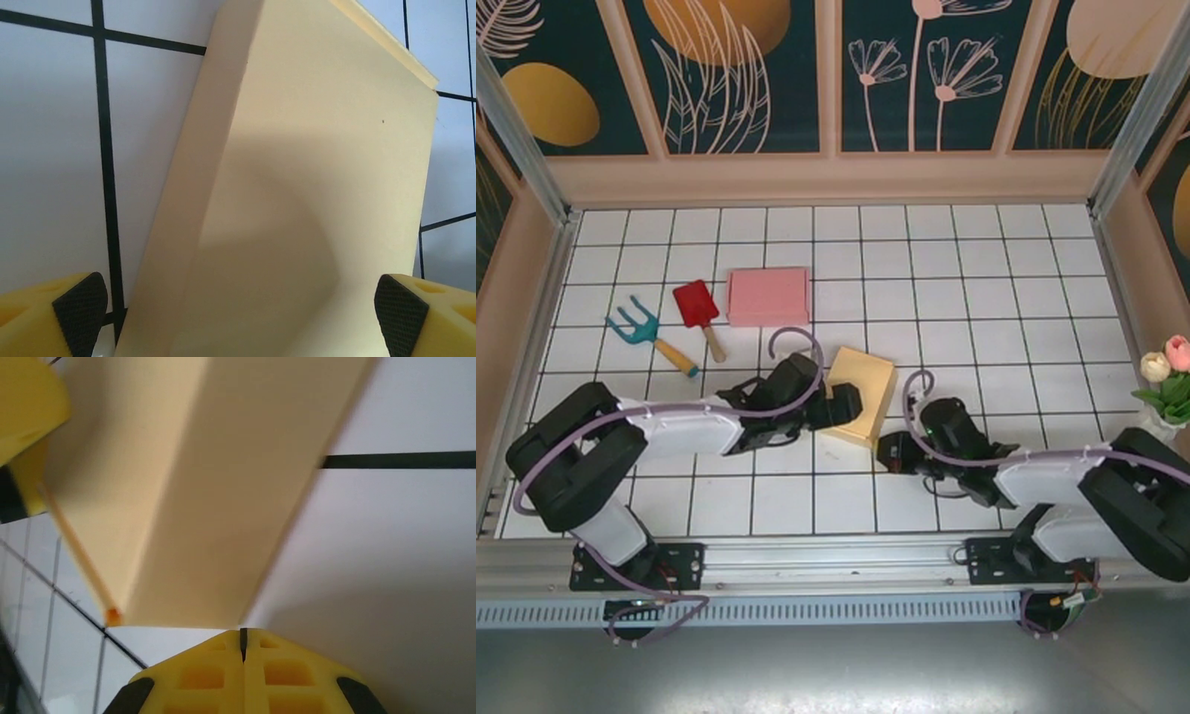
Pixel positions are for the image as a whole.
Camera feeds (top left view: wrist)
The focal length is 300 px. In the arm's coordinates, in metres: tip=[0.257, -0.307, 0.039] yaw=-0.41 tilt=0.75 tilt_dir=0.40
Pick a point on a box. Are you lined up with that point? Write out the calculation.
Box: at (312, 186)
Spot straight below the gripper: (240, 287)
Gap right in the image ~ 0.030 m
Gap up in the image ~ 0.032 m
Image right, in the arm's axes = (cos(yaw), sin(yaw)) = (cos(-0.41), sin(-0.41)) = (0.917, -0.399)
Image up, in the arm's axes = (-sin(yaw), cos(yaw)) = (0.399, 0.917)
Move = gap right * image right + gap up * image up = 0.030 * (0.917, -0.399) + 0.032 * (0.399, 0.917) = (0.040, 0.017) m
Goal = tip + move = (0.257, -0.307) + (0.040, 0.017) = (0.297, -0.290) m
Length of the move = sqrt(0.040**2 + 0.017**2) = 0.043 m
Lined up (within 0.02 m)? 0.043 >= 0.02, so no
